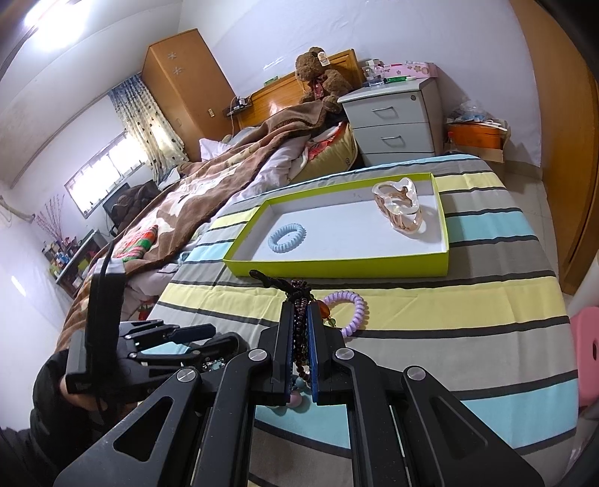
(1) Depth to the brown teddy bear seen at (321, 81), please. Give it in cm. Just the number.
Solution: 100.2
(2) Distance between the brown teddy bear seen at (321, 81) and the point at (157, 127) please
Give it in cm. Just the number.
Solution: 218.8
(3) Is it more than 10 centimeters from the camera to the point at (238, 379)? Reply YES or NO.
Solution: NO.
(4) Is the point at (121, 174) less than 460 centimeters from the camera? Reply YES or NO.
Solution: YES.
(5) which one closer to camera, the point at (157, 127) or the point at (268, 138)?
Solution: point at (268, 138)
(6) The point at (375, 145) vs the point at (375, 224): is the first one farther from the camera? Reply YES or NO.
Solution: YES.
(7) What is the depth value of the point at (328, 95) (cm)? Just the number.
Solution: 101.4
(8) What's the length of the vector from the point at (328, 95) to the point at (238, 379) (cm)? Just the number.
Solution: 130.0
